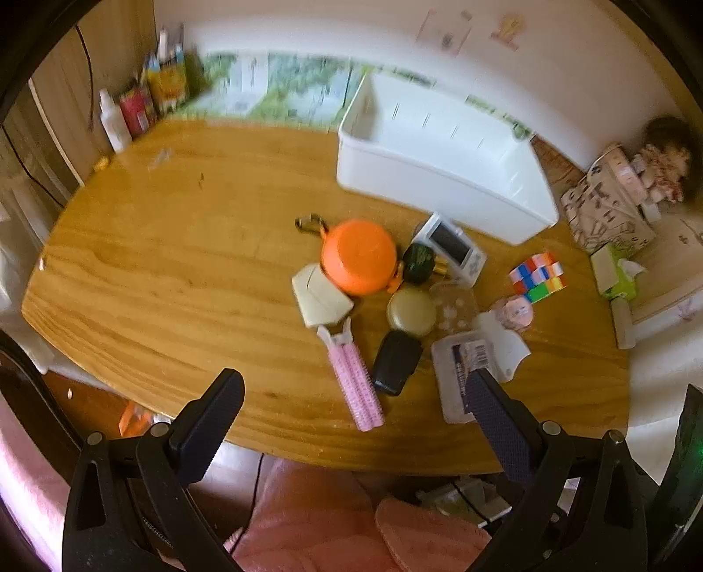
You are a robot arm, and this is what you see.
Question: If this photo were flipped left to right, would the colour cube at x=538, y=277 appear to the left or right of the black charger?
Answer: left

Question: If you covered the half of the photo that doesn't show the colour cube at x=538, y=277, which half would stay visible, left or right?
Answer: right

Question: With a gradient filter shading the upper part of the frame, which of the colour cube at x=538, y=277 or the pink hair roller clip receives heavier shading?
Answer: the colour cube

